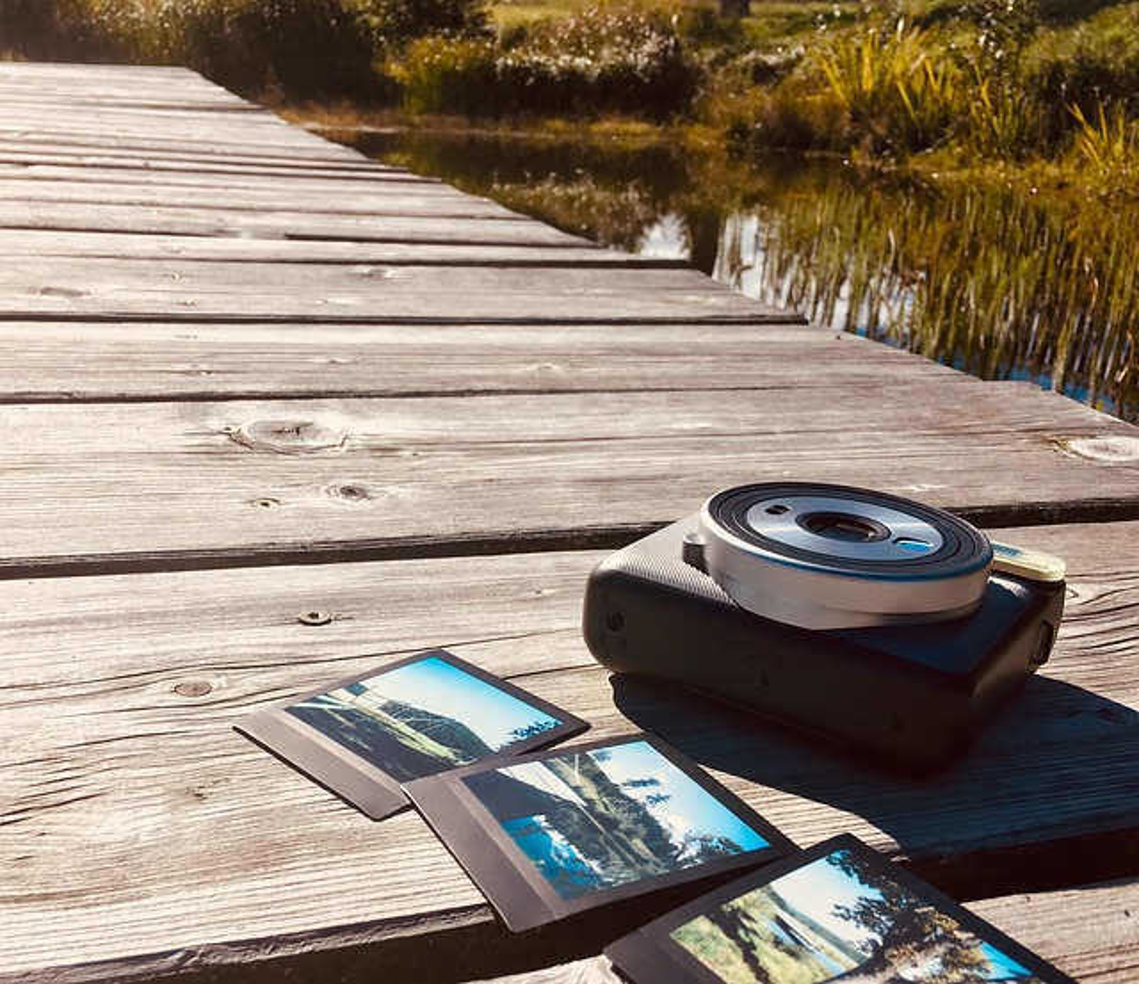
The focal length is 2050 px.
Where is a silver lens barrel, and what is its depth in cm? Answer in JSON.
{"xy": [840, 554], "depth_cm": 60.4}
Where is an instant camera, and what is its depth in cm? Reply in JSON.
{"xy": [833, 614], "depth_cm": 60.0}
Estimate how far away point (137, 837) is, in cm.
56.5
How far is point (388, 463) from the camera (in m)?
0.852
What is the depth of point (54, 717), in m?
0.614
